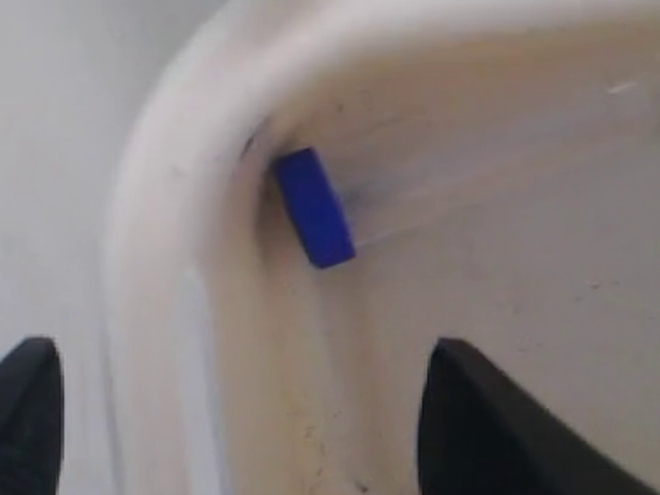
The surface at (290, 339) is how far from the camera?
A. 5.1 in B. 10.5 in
B.
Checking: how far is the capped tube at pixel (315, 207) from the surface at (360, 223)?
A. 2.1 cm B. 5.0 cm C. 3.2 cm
A.
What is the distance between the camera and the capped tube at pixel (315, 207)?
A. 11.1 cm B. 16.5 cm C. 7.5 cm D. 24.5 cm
D.
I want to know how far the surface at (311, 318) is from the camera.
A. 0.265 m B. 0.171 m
A.
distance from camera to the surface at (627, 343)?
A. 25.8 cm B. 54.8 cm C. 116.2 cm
A.
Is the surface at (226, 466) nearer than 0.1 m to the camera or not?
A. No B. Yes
A.
